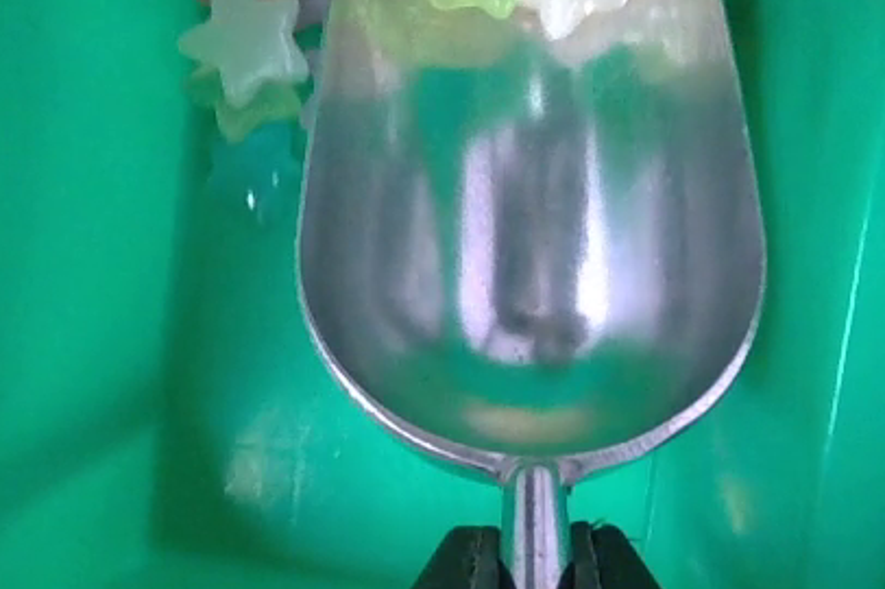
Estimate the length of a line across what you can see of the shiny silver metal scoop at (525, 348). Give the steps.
Real size ≈ 4.9 cm
Endpoints: (306, 313), (730, 381)
Size in the image = √((730 − 306)² + (381 − 313)²) = 429 px
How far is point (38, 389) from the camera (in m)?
0.129
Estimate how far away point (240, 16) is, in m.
0.149
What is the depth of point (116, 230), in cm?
14.1
